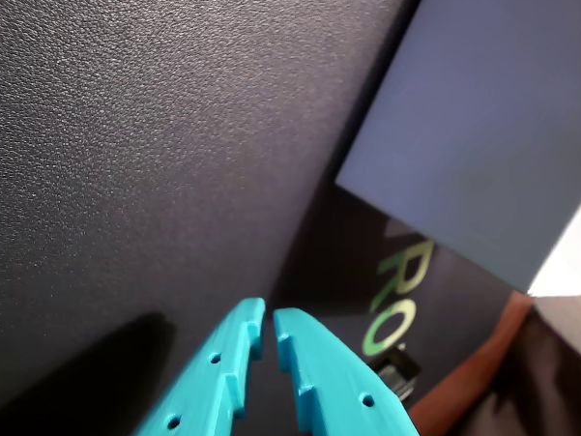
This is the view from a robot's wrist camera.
Estimate depth: the spot at pixel (69, 153). (in centimetres)

8.3 centimeters.

Guess how far the spot at pixel (159, 156) is from the lens. (in centimetres)

9.7 centimeters.

Please compute the straight-line distance between the box @ (486, 126) and the spot at pixel (384, 271). (in centimetres)

9.8 centimeters.

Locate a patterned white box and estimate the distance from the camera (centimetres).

Patterned white box not visible.

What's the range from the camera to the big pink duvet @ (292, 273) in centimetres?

No big pink duvet in this image.

